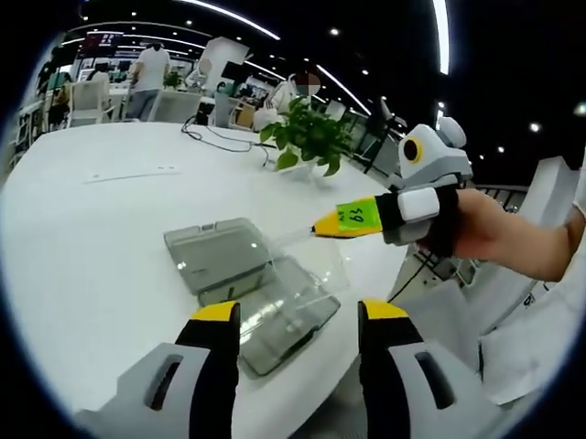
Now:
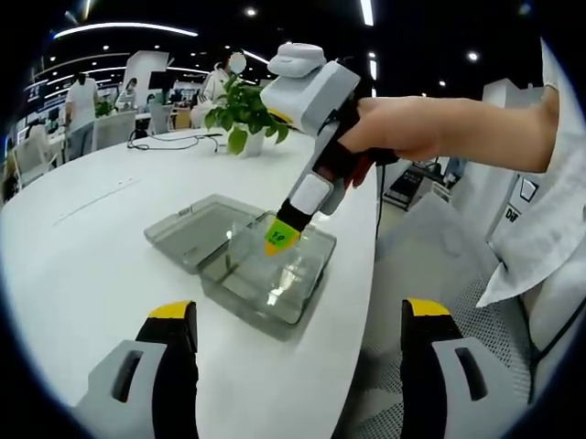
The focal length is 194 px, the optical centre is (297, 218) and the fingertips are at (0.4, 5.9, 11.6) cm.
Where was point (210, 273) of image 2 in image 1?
[209, 299]
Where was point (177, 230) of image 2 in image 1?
[195, 242]
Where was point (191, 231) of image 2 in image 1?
[208, 250]
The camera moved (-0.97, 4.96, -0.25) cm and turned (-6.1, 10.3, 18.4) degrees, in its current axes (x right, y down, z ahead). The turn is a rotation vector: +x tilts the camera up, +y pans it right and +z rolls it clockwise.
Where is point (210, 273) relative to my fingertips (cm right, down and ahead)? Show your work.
In image 1: (209, 299)
Lens distortion: too large to triangulate
Depth by eye ≈ 19.6 cm
Right of the camera ≈ -9.8 cm
Down from the camera ≈ 6.1 cm
Offset = (right, down, depth) - fingertips = (-9.8, 6.1, 19.6) - (0.4, 5.9, 11.6) = (-10.2, 0.2, 8.0) cm
Between the fingers? no
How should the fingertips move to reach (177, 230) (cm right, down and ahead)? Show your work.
In image 1: (195, 242)
Lens distortion: too large to triangulate
Depth by eye ≈ 23.7 cm
Right of the camera ≈ -17.1 cm
Down from the camera ≈ 1.8 cm
Offset = (right, down, depth) - fingertips = (-17.1, 1.8, 23.7) - (0.4, 5.9, 11.6) = (-17.5, -4.1, 12.1) cm
Between the fingers? no
